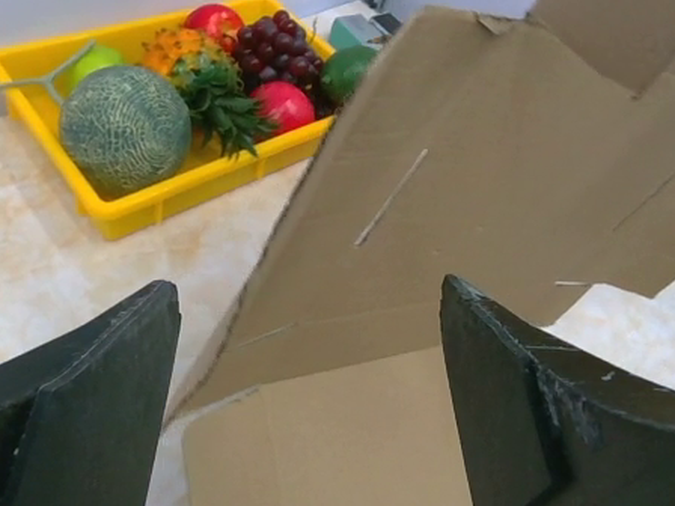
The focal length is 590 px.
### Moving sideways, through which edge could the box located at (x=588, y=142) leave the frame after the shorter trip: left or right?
right

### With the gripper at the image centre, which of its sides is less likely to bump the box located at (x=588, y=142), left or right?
left

